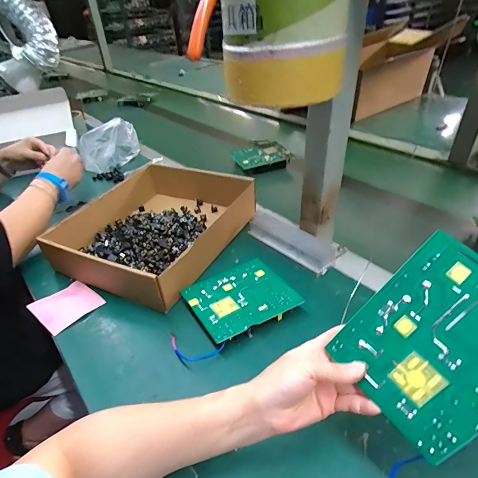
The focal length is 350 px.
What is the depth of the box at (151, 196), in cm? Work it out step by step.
Edge pixels: (39, 244), (254, 184)
Actual size ≈ 39.3 cm
Apparent size = √((254 - 39)² + (244 - 184)²) = 223 px
Depth = focal length · actual size / apparent size = 350 · 39.3 / 223 = 61.7 cm
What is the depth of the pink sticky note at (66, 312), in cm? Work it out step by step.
Edge pixels: (39, 322), (91, 288)
Actual size ≈ 9.1 cm
Apparent size = √((91 - 39)² + (322 - 288)²) = 62 px
Depth = focal length · actual size / apparent size = 350 · 9.1 / 62 = 51.4 cm
